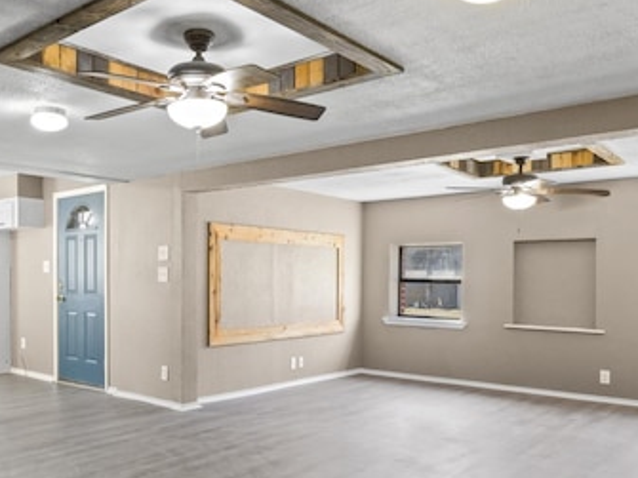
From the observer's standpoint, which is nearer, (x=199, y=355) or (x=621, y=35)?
(x=621, y=35)

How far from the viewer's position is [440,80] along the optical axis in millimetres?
3390

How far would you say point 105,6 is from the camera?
2275 mm

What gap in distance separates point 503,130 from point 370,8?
1.89m

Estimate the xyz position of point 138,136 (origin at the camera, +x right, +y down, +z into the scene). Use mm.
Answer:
(-1339, -750, 4483)

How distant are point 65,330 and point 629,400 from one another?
6.22 meters

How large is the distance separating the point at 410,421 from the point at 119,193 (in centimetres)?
383

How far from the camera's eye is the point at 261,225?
6979mm

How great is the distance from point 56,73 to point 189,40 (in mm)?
683

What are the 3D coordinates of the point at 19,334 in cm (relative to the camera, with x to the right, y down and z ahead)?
(-395, 125, 770)

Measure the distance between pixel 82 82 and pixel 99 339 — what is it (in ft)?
14.0

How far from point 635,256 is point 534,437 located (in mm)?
2556

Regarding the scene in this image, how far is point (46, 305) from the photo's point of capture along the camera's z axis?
24.1ft

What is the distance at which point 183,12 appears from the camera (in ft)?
8.57

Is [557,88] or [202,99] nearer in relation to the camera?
[202,99]

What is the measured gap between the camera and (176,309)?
5917 mm

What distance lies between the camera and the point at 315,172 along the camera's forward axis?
16.4ft

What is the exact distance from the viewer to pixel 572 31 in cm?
279

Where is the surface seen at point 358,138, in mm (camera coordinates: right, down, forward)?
(274, -727, 4633)

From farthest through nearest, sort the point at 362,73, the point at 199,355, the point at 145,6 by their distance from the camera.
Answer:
the point at 199,355 > the point at 362,73 > the point at 145,6

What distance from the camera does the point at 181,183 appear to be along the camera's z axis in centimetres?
596

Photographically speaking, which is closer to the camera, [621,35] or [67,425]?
[621,35]

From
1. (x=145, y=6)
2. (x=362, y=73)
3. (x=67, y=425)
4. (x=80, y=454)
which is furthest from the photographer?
(x=67, y=425)
